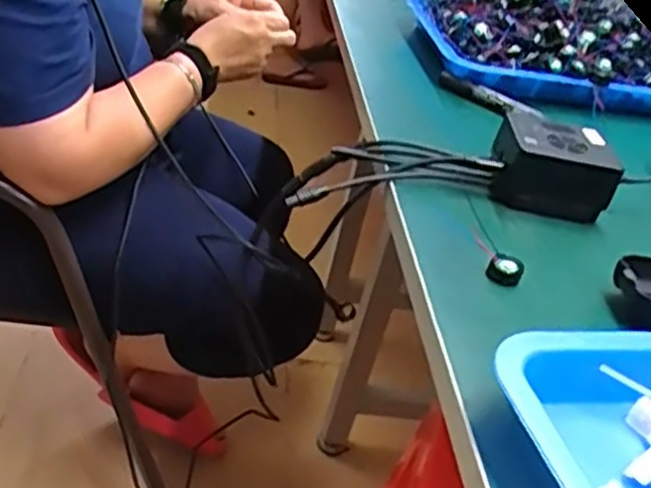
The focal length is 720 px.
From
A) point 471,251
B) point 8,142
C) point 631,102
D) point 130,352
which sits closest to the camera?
point 471,251

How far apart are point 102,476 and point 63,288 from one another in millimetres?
432

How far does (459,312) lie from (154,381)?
0.801 metres

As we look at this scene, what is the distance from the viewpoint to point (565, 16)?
0.798 m

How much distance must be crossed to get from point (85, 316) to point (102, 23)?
1.312 ft

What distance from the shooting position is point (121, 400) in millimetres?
999

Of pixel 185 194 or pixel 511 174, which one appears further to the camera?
pixel 185 194

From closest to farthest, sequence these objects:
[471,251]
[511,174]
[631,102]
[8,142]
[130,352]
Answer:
[471,251] → [511,174] → [8,142] → [631,102] → [130,352]

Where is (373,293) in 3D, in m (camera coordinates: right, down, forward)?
(0.075, 0.081, 1.175)

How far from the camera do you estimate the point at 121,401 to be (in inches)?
39.46

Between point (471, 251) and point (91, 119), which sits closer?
point (471, 251)

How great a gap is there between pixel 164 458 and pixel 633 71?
87.3cm

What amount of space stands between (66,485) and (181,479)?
0.196 m

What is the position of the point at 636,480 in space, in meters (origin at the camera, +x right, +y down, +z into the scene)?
(0.141, 0.108, 0.347)

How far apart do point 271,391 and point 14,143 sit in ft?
2.686

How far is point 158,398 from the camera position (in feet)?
3.797

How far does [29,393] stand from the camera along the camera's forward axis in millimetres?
1317

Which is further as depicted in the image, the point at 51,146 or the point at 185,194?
the point at 185,194

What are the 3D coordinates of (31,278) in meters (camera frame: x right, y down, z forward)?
(-0.375, 0.045, 0.875)

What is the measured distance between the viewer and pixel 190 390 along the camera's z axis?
3.792ft

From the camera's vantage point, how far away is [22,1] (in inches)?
24.47

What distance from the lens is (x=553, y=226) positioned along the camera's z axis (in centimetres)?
56.2

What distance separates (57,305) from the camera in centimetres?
89.9
